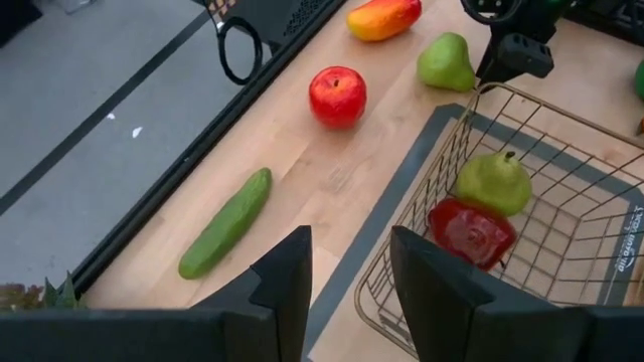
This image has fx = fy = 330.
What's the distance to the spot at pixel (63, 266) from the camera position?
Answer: 126.4 centimeters
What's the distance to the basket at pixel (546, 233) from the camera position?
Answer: 40.0 centimeters
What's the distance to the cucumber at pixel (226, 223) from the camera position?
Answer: 39.2 centimeters
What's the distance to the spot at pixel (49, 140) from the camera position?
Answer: 149.7 centimeters
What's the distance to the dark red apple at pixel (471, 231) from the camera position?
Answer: 33.8 centimeters
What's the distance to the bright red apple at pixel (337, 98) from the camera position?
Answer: 40.9 centimeters
